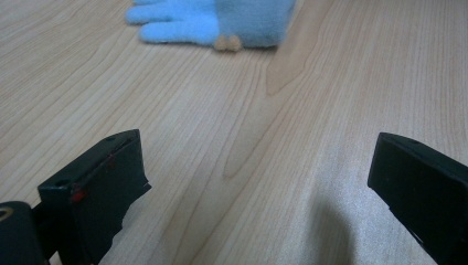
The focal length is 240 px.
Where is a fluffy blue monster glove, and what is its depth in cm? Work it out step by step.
Pixel: (230, 24)
Opposite edges: (144, 25), (287, 25)
Size in the image = 287 - 144 = 143 px
Actual size: about 10.4 cm
Distance from the camera = focal length * actual size / size in the image = 240 * 10.4 / 143 = 17.5 cm
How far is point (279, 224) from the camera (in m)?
0.106
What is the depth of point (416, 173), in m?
0.070
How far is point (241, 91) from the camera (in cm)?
14.9
